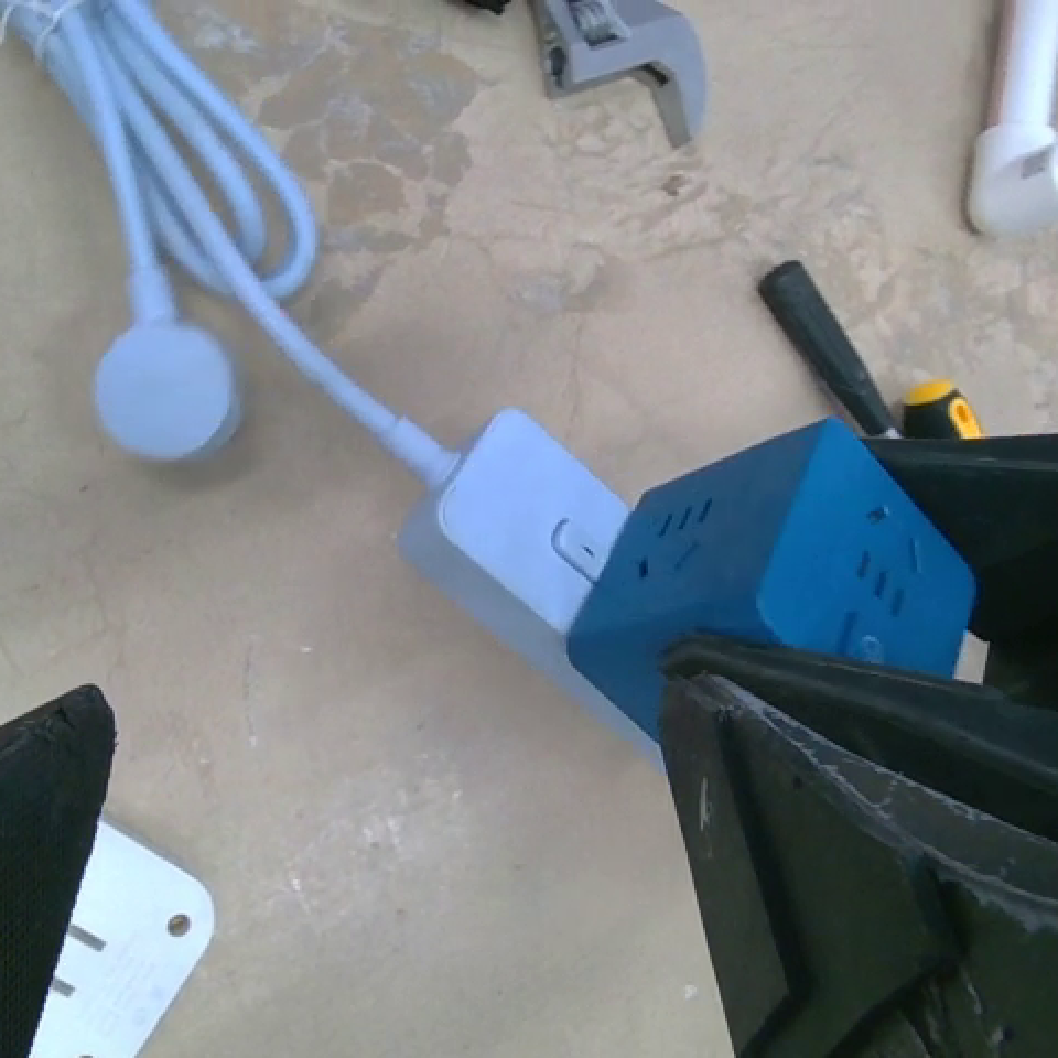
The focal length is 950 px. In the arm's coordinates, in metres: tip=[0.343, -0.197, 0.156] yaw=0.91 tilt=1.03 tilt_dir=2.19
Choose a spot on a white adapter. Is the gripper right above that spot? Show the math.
White adapter: at (512, 527)
Going straight down, the gripper lands at: (210, 671)
Error right in the image: about 0.052 m
Error up in the image: about 0.036 m
Image right, in the arm's axes = (cos(yaw), sin(yaw)) = (cos(0.91), sin(0.91)) = (0.614, 0.790)
Image up, in the arm's axes = (-sin(yaw), cos(yaw)) = (-0.790, 0.614)
Move = error right * image right + error up * image up = 0.052 * (0.614, 0.790) + 0.036 * (-0.790, 0.614) = (0.003, 0.063) m
Target = tip + move = (0.343, -0.197) + (0.003, 0.063) = (0.346, -0.134) m
Distance to move = sqrt(0.003^2 + 0.063^2) = 0.063 m
Lined up (within 0.02 m)? 0.063 >= 0.02, so no
